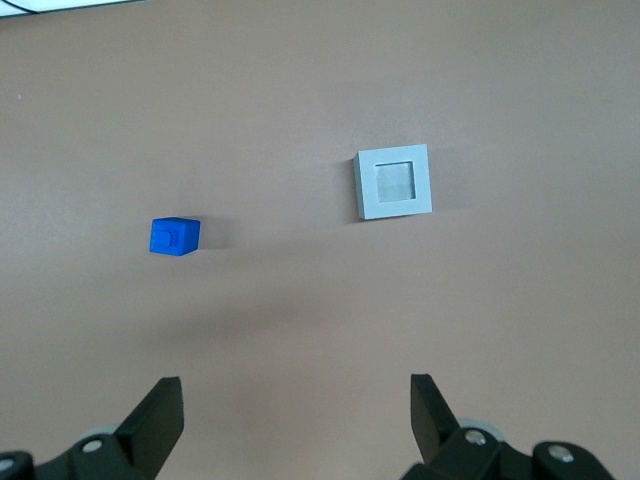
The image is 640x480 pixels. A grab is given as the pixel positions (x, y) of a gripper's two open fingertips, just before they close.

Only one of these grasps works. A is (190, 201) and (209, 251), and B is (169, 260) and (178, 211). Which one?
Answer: B

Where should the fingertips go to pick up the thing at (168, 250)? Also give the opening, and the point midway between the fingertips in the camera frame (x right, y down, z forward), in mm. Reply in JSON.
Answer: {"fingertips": [[161, 211], [187, 260]], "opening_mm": 79, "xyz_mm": [-213, -6, 547]}

